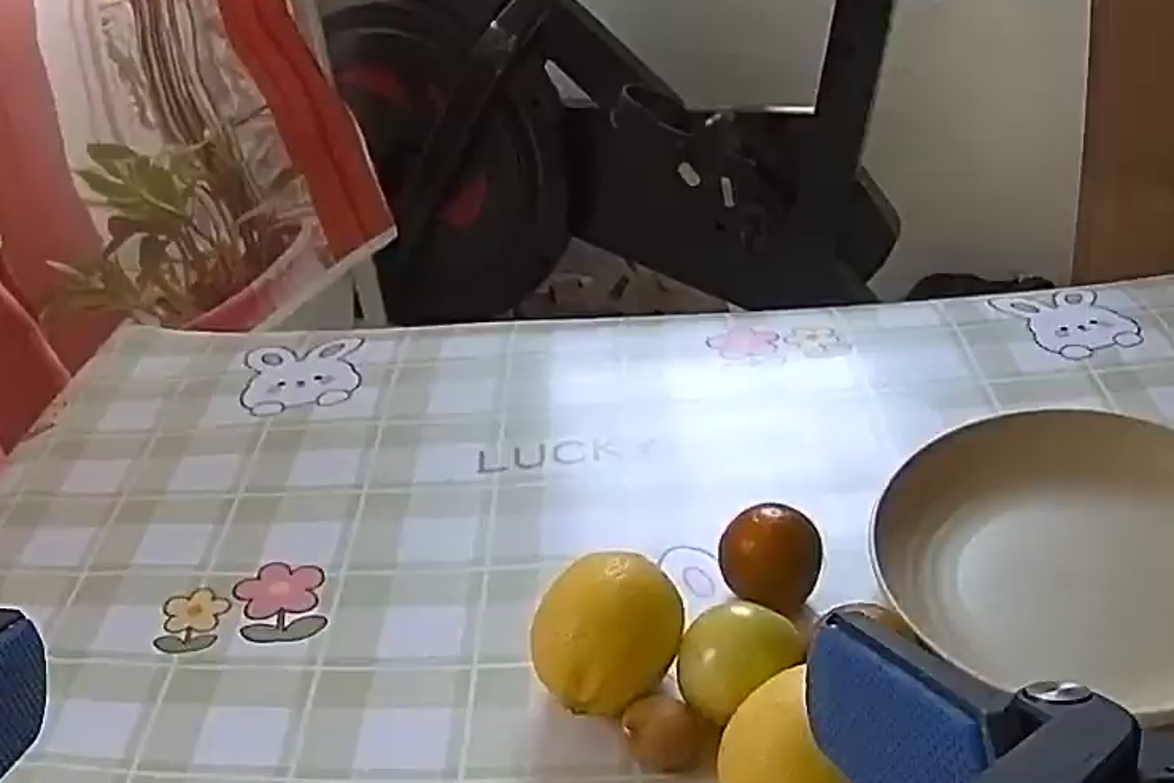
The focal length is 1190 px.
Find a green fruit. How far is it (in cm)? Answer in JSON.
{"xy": [741, 642], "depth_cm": 40.0}
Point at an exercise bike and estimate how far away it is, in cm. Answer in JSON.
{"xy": [448, 32], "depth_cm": 138.0}
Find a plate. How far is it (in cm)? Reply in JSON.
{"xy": [1101, 548], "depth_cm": 45.0}
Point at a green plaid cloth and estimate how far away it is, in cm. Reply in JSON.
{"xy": [281, 563], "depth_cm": 54.6}
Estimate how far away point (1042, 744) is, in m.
0.08
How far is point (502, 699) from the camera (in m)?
0.45
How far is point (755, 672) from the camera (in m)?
0.39
